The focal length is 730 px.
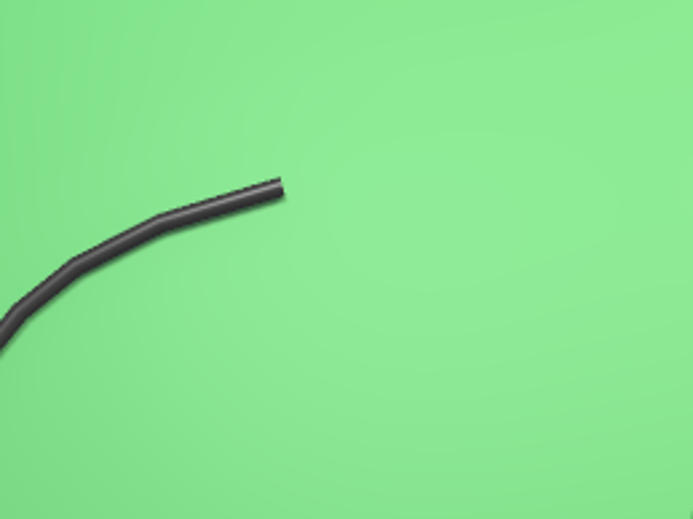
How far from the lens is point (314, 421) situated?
6.89 inches

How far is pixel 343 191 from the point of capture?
192 millimetres

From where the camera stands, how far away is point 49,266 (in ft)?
0.622

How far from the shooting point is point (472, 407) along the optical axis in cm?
17.5

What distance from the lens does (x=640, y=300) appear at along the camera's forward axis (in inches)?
7.12

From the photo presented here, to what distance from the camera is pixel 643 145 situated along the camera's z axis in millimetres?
192

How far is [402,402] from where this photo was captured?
0.176 metres

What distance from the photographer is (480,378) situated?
0.177 metres

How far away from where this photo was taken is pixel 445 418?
174 millimetres
